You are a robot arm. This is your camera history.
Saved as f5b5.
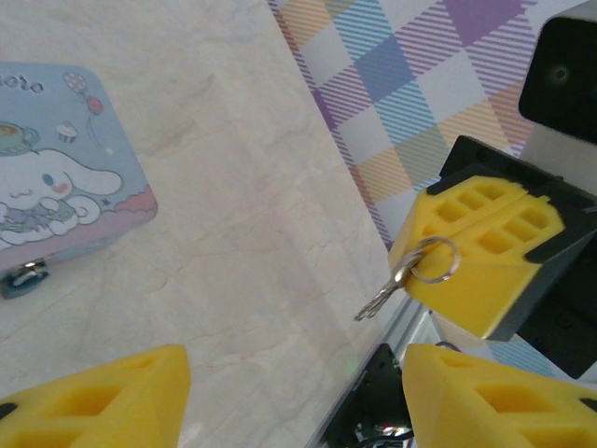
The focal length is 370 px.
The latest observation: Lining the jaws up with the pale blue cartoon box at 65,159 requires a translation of 0.15 meters left and 0.00 meters up.
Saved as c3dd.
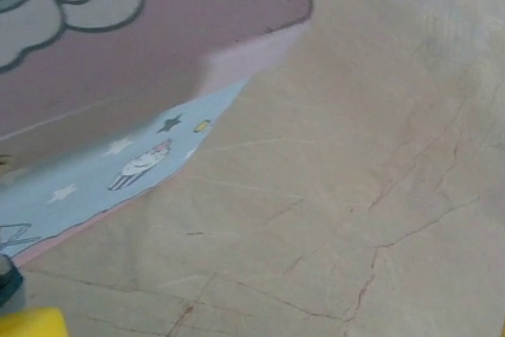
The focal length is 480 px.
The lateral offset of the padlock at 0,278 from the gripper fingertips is 0.05 meters left.
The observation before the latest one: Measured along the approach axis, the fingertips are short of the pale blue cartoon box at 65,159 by 0.17 meters.
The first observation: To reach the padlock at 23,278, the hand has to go left.
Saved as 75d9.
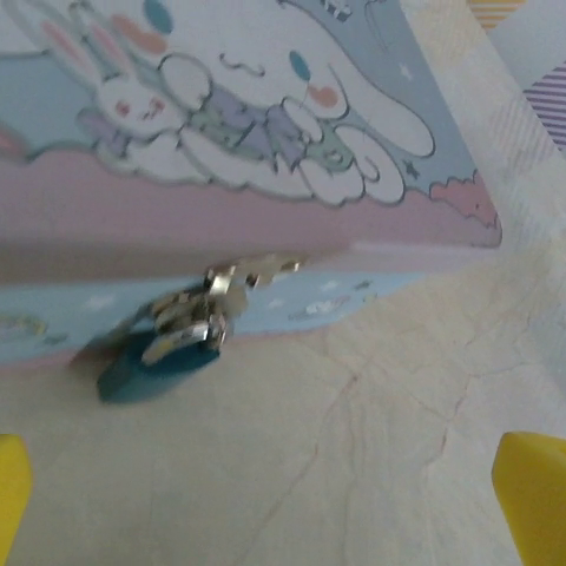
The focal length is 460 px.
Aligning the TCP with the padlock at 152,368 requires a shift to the left.
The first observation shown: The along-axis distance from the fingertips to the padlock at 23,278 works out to 0.13 meters.
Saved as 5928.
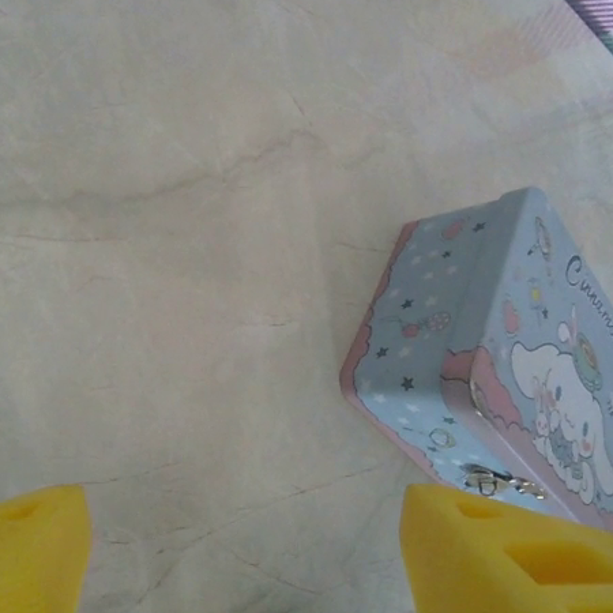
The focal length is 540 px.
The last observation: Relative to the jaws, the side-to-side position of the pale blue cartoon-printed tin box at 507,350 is 0.12 meters right.
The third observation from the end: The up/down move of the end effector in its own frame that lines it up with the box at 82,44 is 0.06 meters up.
